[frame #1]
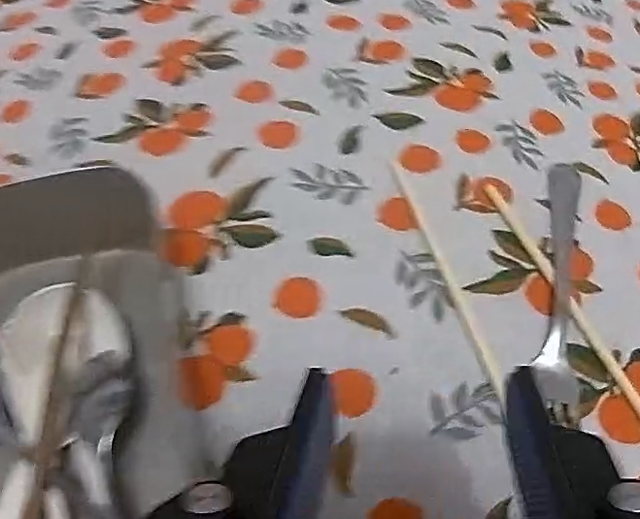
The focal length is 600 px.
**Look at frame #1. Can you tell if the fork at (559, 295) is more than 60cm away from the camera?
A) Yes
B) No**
B

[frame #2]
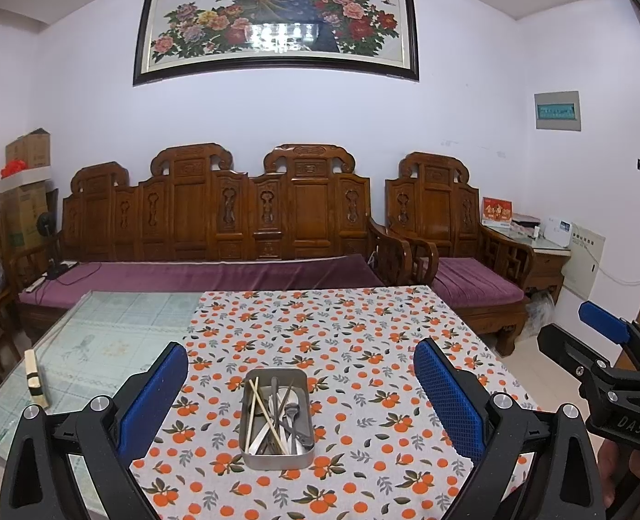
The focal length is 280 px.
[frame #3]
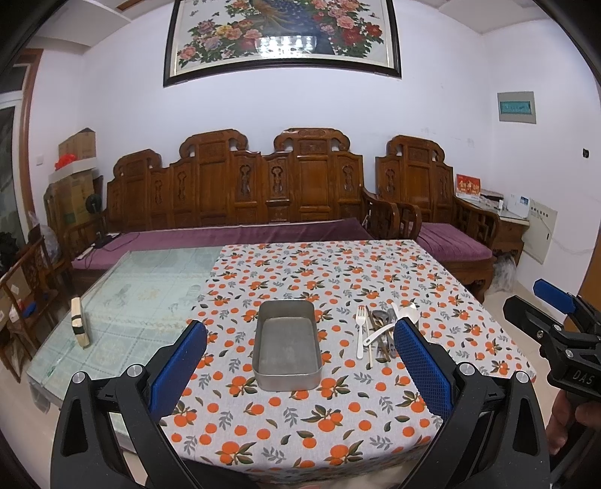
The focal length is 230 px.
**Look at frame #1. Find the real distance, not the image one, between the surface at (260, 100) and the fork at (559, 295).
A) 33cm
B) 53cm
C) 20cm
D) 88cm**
C

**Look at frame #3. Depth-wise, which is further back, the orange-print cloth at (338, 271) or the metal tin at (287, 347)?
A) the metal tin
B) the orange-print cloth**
B

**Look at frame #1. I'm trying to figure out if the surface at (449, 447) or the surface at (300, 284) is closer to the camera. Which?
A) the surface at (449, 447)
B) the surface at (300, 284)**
A

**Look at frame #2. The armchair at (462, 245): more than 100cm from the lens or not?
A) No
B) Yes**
B

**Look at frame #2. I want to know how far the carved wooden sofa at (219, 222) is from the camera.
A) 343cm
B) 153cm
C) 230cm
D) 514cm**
B

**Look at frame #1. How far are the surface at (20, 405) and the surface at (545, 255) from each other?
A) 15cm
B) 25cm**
B

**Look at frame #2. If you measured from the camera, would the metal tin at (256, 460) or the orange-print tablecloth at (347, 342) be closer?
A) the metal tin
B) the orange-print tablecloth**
A

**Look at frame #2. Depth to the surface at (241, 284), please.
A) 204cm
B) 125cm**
B

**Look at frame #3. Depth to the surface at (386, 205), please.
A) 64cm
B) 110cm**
B

